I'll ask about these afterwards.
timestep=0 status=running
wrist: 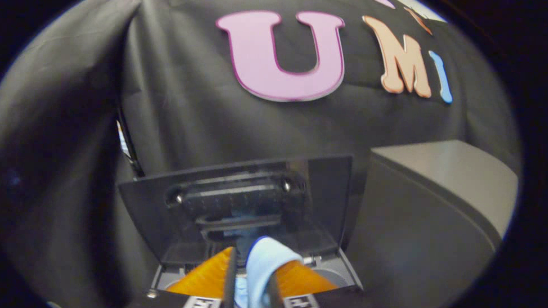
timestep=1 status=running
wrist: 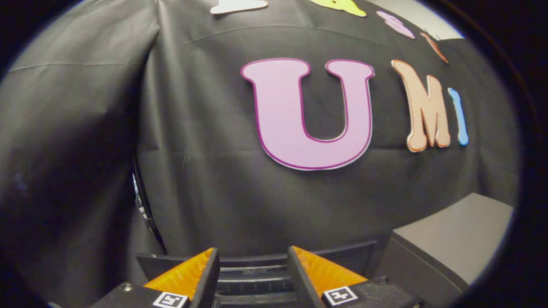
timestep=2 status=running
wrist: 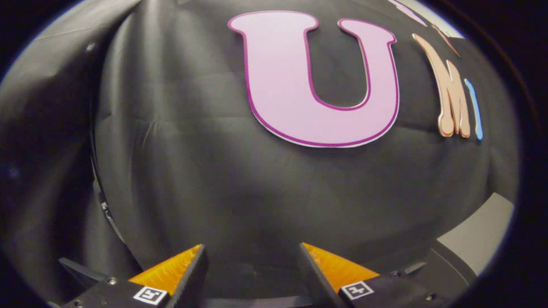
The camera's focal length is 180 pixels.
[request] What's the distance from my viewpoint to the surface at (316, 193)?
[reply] The camera is separated from the surface at (316, 193) by 29.5 centimetres.
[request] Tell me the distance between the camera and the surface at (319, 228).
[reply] From the lens, the surface at (319, 228) is about 30.3 centimetres away.
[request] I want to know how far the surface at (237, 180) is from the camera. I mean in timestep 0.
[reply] The surface at (237, 180) sits 22.7 centimetres from the camera.
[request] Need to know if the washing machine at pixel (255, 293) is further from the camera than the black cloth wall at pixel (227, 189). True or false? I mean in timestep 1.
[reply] False.
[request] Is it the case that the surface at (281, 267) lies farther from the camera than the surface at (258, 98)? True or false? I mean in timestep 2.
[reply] True.
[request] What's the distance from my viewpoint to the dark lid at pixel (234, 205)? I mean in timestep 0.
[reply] From where the picture was taken, the dark lid at pixel (234, 205) is about 23.4 centimetres away.
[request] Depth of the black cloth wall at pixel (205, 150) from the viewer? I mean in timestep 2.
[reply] The black cloth wall at pixel (205, 150) sits 27.4 centimetres from the camera.
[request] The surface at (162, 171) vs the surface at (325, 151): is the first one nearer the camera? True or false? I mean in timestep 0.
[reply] True.
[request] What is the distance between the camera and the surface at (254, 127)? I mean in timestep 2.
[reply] Looking through the camera, the surface at (254, 127) is about 27.6 centimetres away.
